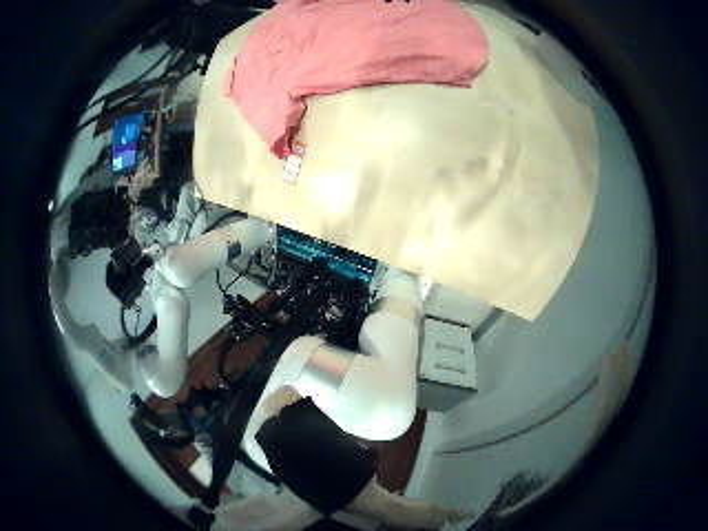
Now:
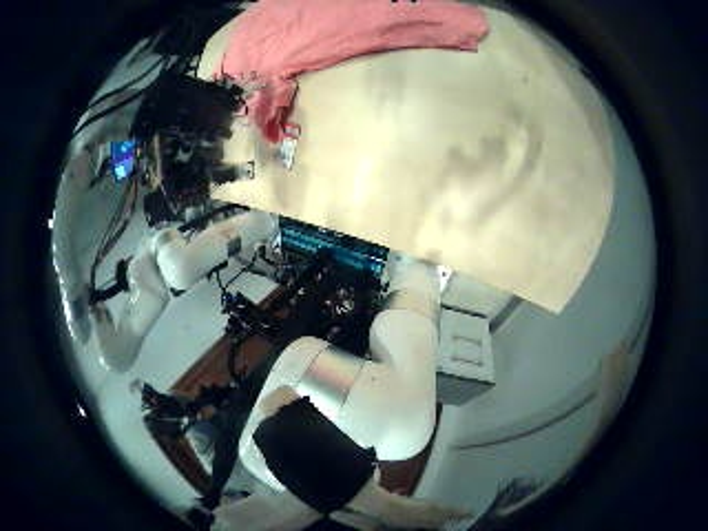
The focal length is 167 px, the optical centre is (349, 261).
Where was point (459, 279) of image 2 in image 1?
[440, 291]
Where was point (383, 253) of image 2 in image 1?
[372, 264]
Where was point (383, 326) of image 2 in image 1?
[372, 327]
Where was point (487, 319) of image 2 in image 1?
[470, 328]
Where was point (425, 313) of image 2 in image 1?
[408, 316]
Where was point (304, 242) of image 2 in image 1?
[299, 251]
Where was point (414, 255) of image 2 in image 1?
[400, 267]
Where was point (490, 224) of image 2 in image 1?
[466, 242]
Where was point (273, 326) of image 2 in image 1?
[274, 326]
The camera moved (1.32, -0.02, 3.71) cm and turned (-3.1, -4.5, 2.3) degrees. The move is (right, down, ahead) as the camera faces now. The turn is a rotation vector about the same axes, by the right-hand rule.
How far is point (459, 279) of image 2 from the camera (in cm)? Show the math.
Match in image 1: (440, 291)
Lens distortion: too large to triangulate
Estimated depth ~ 106.1 cm
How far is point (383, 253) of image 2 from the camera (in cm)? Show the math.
Match in image 1: (372, 264)
Lens distortion: small
Without the rotation = (372, 264) rotated by (3.1, 4.5, -2.3) degrees = (385, 254)
Shift in x = 385 - 383 = 2 px, too small to triangulate
Estimated depth ~ 37.2 cm
